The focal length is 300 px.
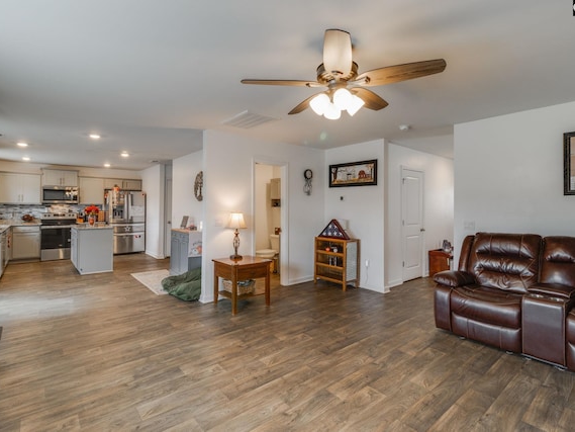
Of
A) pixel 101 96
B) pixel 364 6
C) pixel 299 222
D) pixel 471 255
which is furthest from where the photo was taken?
pixel 299 222

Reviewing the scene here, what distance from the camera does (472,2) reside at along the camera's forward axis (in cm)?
170

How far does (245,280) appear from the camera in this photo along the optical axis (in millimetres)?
3974

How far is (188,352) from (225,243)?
1.93 meters

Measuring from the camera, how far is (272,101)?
125 inches

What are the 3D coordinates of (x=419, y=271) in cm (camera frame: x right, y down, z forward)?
(261, 110, 596)

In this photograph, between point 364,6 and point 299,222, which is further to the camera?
point 299,222

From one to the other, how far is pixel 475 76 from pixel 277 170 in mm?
4573

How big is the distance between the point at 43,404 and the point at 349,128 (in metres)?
4.25

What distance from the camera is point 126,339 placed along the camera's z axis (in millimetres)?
3024

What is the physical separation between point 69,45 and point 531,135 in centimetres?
463

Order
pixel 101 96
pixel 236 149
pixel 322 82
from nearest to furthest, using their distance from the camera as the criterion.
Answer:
pixel 322 82, pixel 101 96, pixel 236 149

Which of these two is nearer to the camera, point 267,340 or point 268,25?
point 268,25

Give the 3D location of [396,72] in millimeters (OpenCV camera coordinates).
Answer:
(669, -881, 1855)

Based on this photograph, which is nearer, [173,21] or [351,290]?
[173,21]

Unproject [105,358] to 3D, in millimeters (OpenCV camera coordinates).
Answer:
(-1634, 1280, 2639)

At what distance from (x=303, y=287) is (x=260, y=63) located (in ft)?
12.3

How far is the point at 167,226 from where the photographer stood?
7.80 m

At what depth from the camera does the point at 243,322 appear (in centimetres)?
354

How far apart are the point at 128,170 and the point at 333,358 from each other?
8442 millimetres

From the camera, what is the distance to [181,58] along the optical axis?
2269 millimetres

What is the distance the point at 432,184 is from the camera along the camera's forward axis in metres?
6.18

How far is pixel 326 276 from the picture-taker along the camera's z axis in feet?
17.7
